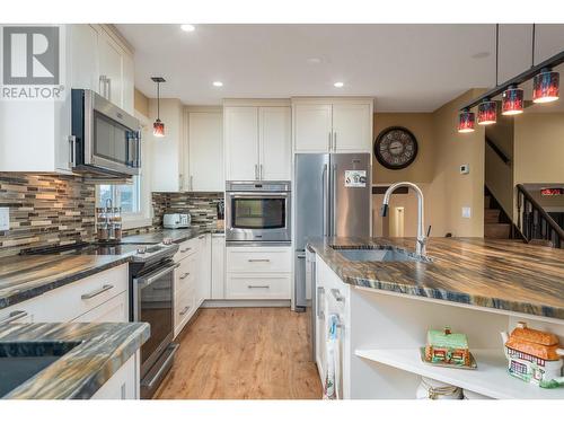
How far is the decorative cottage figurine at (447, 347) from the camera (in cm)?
124.5
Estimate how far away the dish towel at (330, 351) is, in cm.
163.5
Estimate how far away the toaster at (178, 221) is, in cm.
443.4
